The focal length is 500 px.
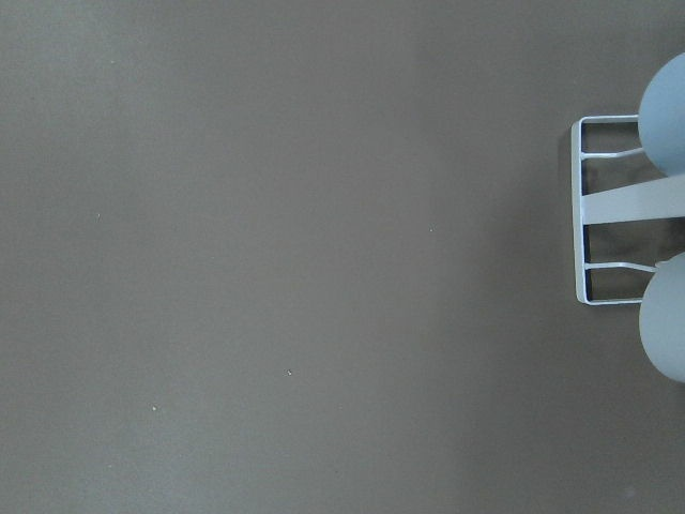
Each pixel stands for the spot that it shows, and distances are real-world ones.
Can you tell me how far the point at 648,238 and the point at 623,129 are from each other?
0.081 metres

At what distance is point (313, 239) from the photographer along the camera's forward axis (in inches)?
14.69

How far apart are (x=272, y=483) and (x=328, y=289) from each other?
0.507ft

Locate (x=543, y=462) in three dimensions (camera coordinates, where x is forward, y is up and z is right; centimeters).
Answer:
(36.9, -15.0, 14.8)

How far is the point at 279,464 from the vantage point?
0.379 metres

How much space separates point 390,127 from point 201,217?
156 millimetres

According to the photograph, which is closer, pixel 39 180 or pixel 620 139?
pixel 620 139

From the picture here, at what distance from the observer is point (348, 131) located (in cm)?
37.0

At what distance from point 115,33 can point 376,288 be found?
27.7 centimetres

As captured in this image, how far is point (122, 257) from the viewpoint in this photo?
14.97 inches

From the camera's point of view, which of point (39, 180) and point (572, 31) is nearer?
point (572, 31)

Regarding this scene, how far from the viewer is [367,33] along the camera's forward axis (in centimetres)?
36.7

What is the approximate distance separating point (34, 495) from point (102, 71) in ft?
1.099

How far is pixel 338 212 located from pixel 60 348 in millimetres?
240

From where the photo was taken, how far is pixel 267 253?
0.375m

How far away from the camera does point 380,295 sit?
0.372 meters

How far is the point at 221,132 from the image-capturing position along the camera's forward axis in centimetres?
37.5

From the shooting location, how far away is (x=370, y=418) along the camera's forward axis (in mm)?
375

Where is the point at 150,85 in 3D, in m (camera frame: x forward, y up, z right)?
(0.377, 0.133, -0.146)

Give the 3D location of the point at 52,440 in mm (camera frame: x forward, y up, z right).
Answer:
(388, -141, -227)
